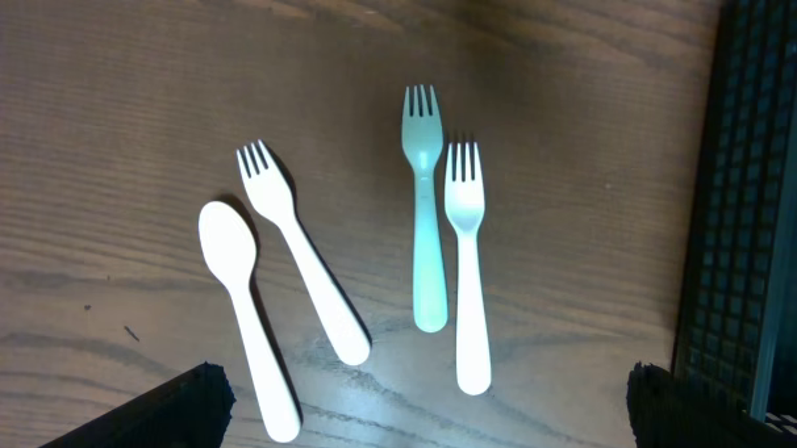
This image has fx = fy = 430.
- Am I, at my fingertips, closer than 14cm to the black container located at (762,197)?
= no
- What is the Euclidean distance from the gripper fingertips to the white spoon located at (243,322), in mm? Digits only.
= 216
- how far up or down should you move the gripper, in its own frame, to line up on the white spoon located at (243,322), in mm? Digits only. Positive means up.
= -99
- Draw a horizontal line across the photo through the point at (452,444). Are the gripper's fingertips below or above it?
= above
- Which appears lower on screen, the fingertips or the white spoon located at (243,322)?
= the fingertips
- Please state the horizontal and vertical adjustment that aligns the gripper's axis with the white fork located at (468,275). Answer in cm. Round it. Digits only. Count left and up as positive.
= (-3, -7)
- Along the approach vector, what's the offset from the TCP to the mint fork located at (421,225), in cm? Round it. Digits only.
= 18
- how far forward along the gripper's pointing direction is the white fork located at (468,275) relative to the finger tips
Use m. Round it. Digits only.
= 0.17
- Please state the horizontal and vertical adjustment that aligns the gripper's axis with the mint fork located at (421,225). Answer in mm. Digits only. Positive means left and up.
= (2, -44)
